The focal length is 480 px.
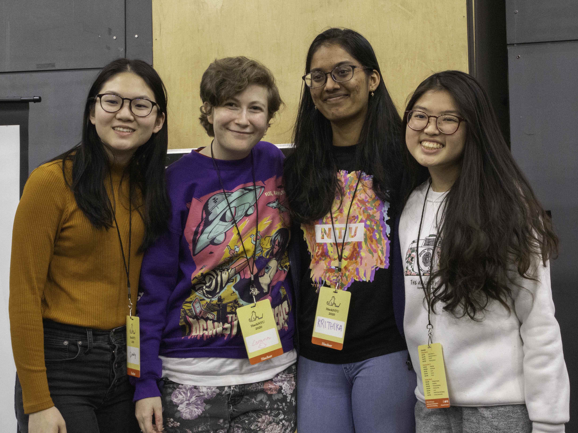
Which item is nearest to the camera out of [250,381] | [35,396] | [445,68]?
[35,396]

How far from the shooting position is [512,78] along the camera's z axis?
93.8 inches

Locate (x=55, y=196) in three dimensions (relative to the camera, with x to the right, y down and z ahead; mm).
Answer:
(-637, -53, 1290)

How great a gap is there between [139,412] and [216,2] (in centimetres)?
197

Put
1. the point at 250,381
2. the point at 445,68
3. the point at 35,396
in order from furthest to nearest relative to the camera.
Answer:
1. the point at 445,68
2. the point at 250,381
3. the point at 35,396

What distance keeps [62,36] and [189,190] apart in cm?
162

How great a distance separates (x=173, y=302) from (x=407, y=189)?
31.8 inches

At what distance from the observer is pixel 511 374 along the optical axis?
3.98 ft

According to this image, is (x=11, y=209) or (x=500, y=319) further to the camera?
(x=11, y=209)

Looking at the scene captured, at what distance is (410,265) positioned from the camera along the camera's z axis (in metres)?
1.37

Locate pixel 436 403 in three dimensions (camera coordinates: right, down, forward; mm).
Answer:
(381, 484, 1252)

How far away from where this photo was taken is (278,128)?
2.40m

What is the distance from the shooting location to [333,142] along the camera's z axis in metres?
1.67

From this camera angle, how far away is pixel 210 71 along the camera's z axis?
1517 mm

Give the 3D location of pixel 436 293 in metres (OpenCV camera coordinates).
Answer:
(0.39, 0.20, 1.29)

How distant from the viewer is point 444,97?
134 centimetres

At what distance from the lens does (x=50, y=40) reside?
8.34 feet

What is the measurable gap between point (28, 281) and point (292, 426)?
0.89 m

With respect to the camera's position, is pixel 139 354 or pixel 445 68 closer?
pixel 139 354

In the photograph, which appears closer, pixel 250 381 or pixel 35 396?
pixel 35 396

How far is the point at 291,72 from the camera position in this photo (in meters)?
2.39

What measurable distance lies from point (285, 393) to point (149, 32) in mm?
1948

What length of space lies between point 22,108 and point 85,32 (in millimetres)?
538
